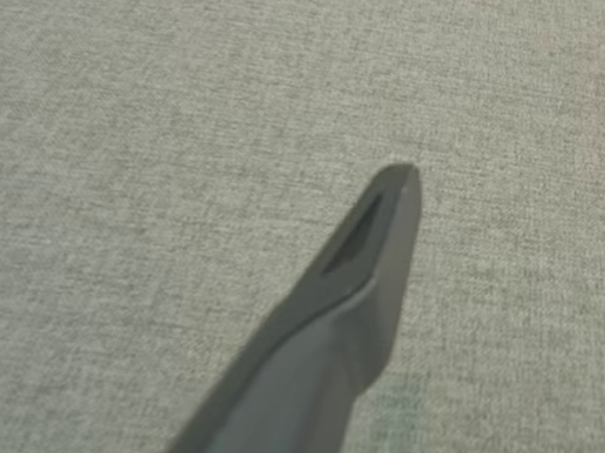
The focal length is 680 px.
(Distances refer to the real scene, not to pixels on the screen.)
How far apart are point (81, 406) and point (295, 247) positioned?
0.05 m

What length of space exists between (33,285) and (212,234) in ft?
0.12

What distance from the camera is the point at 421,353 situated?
0.15m

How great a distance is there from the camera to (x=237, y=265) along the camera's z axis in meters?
0.16

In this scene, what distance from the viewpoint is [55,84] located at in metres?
0.20

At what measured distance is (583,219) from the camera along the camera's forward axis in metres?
0.16

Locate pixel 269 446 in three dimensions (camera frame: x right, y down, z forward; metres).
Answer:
(-0.003, 0.022, 0.074)

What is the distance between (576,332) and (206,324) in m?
0.08

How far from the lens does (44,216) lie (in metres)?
0.17

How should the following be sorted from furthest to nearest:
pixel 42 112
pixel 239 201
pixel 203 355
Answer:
1. pixel 42 112
2. pixel 239 201
3. pixel 203 355

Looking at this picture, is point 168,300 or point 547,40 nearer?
point 168,300

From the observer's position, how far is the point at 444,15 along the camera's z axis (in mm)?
210

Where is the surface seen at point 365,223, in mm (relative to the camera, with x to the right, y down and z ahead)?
(9, 0, 96)

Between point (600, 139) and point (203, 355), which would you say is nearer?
point (203, 355)

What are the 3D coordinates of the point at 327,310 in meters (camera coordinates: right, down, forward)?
(0.003, 0.010, 0.084)

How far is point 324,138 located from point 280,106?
1.6 centimetres

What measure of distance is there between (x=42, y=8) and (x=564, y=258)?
16.5cm

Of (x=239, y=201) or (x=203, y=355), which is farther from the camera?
(x=239, y=201)

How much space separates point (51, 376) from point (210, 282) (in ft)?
0.11

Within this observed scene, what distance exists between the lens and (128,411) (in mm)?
147

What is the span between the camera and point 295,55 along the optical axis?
0.662ft

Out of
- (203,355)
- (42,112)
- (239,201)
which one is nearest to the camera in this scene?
(203,355)

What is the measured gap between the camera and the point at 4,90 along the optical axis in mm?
199
